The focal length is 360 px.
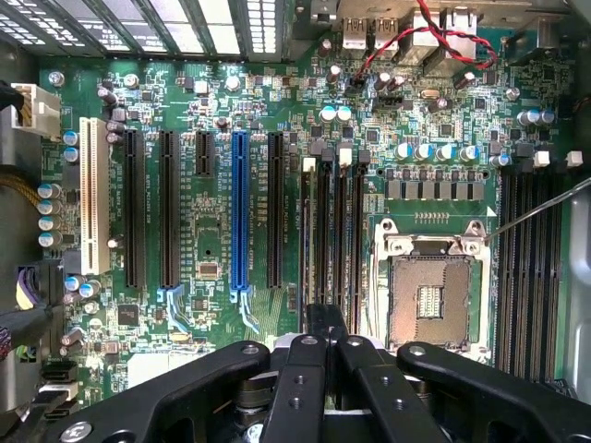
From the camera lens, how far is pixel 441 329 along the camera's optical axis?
224 mm

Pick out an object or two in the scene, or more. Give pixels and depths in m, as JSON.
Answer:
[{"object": "motherboard", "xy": [222, 230], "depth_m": 0.216}]

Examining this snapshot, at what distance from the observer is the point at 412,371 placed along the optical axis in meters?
0.104

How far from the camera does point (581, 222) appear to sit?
0.224m

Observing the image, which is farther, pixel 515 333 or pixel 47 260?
pixel 515 333

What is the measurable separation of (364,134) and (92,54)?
0.163 m

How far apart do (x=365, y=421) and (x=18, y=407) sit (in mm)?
222

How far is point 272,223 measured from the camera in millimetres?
207

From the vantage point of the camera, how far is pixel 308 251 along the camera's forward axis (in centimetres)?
21.7

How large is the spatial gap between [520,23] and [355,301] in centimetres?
18.3

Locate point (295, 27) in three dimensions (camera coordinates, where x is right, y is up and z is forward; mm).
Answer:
(1, 111, 202)

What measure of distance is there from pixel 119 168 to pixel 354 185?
0.137 m

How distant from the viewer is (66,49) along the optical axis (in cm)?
19.8

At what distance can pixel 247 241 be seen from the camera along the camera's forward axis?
215 millimetres

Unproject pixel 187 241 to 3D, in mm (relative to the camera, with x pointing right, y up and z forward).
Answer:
(-63, -9, 215)

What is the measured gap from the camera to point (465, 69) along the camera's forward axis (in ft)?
0.713

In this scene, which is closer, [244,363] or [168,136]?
[244,363]

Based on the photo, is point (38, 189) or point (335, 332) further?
point (38, 189)
